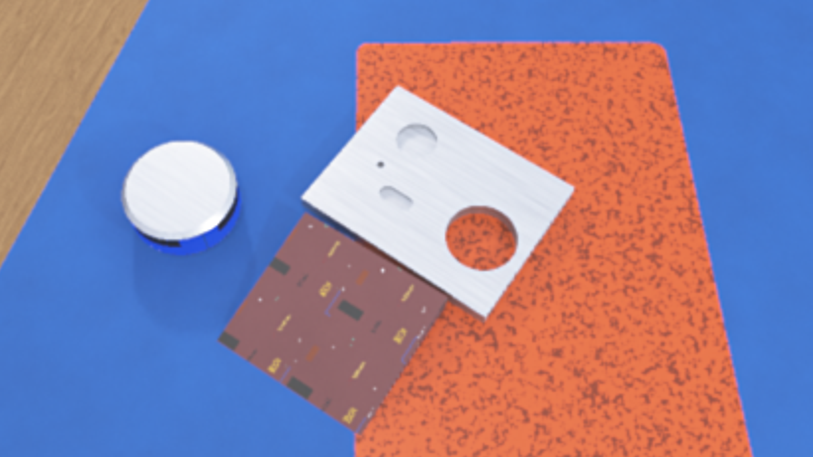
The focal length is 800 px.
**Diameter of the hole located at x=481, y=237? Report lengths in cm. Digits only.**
5

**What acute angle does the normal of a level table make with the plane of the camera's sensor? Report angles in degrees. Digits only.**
63

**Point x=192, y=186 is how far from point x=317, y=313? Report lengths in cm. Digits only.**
13

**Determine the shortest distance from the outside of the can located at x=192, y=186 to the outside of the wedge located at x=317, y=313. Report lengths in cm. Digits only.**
4

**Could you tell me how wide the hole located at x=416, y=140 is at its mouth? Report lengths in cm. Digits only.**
3

